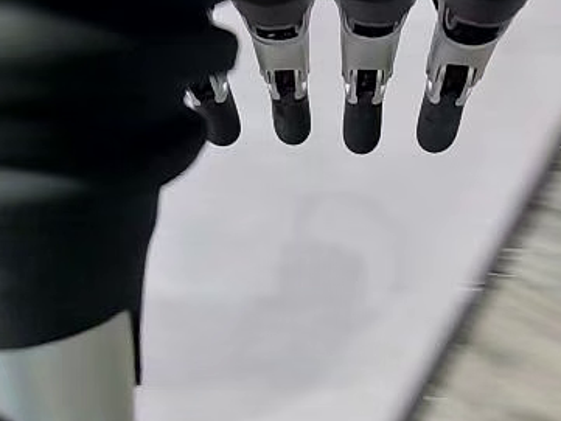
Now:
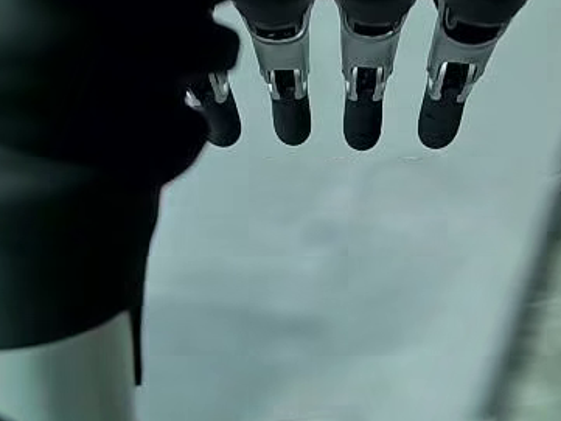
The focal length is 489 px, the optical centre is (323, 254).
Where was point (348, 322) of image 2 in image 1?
[243, 382]
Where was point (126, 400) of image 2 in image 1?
on the gripper
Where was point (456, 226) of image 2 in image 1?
[366, 314]
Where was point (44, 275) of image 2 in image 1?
on the gripper
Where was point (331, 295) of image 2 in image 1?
[232, 355]
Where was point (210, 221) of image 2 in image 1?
hidden
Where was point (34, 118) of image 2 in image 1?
on the gripper
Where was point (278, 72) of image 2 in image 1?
on the gripper
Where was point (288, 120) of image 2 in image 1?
on the gripper
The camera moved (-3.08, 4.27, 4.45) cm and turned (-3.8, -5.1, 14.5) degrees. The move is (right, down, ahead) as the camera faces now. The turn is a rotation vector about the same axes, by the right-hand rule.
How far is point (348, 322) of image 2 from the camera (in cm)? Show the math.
In image 1: (243, 382)
Lens distortion: small
Without the rotation = (243, 382) rotated by (3.8, 5.1, -14.5) degrees = (317, 357)
Disparity in y = 357 − 322 = 35 px
Pixels from centre = 357 − 254 = 103 px
Depth = (focal length × move down − pixels from centre × move ahead) / disparity = (489 × 4.27 − 103 × 4.45) / 35 = (2088.03 − 458.35) / 35 = 1629.68 / 35 = 46.6 cm
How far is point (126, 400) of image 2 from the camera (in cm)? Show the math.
In image 1: it moves with the camera, so can't triangulate
Estimated depth ≈ 8.4 cm
